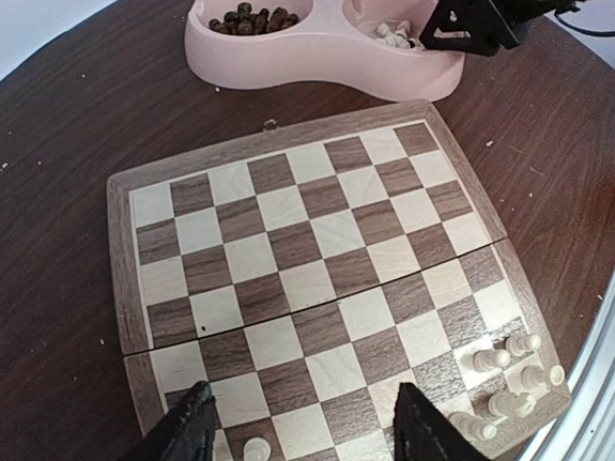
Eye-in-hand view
(1) What left-right and up-down translation of the end effector aligns it with the pink bowl near <340, 6>, leaving depth alone (inches)? Leave out the unit. Positive means right and up.
Solution: 1.4, 5.8
(2) Along the approach axis, how far is the pink bowl near <340, 6> ahead of the jaws (inches)? Leave out the unit.
Solution: 12.5
(3) Estimate how far from the lens the board near <317, 265> is. Measure in inches. Leave out the unit.
Solution: 9.2
(4) How far should you strafe to line up with the board near <317, 265> (inches)? Leave out the unit. Positive means right.
Solution: 0.3
